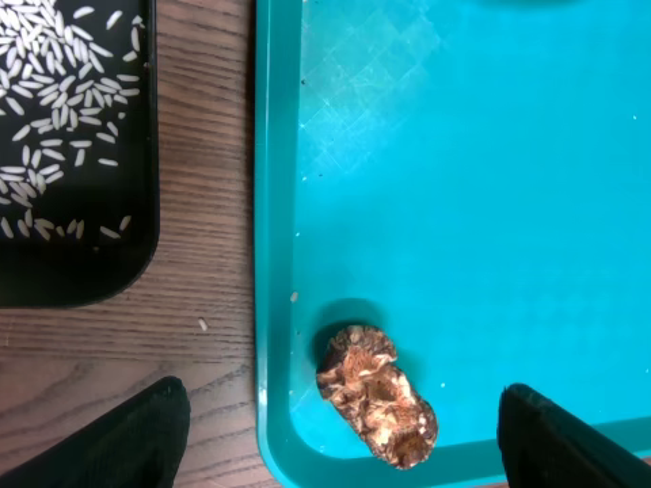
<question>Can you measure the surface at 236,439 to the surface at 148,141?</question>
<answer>The distance is about 13.3 cm.</answer>
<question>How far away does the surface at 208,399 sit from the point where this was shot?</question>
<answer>Around 19.2 cm.</answer>
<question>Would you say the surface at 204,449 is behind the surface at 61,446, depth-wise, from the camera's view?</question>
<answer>Yes.</answer>
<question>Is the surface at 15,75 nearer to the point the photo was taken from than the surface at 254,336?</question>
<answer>Yes.</answer>
